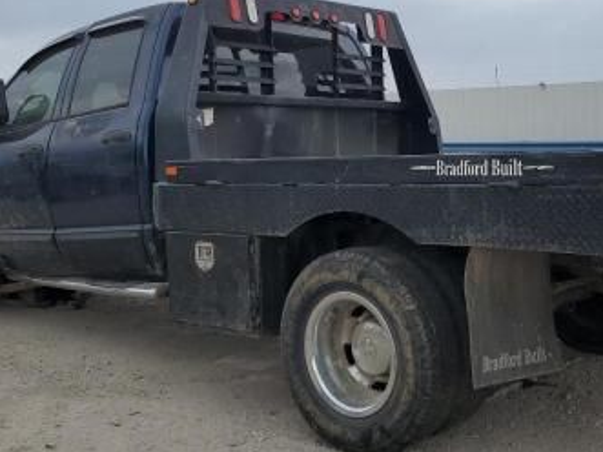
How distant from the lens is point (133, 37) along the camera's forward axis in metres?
5.91

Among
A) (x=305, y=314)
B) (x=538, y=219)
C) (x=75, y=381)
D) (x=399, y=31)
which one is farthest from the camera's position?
(x=399, y=31)

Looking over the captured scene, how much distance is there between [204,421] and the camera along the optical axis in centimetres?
480

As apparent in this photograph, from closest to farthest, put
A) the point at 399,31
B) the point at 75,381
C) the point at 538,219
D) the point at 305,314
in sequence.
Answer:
the point at 538,219, the point at 305,314, the point at 75,381, the point at 399,31

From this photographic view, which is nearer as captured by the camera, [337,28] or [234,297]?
[234,297]

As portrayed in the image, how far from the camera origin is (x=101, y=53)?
6.17m

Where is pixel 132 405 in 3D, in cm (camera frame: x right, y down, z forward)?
(-88, 94, 515)

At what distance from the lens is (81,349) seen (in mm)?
6468

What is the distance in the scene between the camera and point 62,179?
6138 millimetres

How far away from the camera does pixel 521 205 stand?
11.5ft

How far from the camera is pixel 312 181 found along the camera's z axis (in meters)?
4.37

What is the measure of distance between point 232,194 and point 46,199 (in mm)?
1994

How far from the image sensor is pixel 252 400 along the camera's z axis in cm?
515

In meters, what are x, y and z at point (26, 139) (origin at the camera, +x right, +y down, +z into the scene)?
(-1.83, -0.58, 6.55)

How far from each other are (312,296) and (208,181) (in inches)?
38.4

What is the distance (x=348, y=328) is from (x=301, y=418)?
2.11 feet

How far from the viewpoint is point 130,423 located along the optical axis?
190 inches

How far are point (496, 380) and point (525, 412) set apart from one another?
3.21ft

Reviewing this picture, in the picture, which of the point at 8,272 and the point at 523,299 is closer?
the point at 523,299

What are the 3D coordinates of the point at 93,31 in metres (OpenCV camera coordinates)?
(-1.34, -1.26, 6.28)

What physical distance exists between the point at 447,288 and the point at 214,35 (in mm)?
2501

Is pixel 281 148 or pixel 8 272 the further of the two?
pixel 8 272

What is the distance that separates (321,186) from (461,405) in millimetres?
1159
